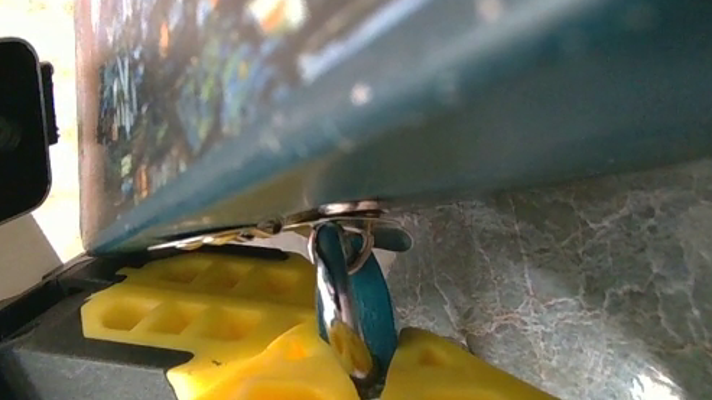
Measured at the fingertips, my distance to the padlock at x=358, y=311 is 1.4 centimeters.
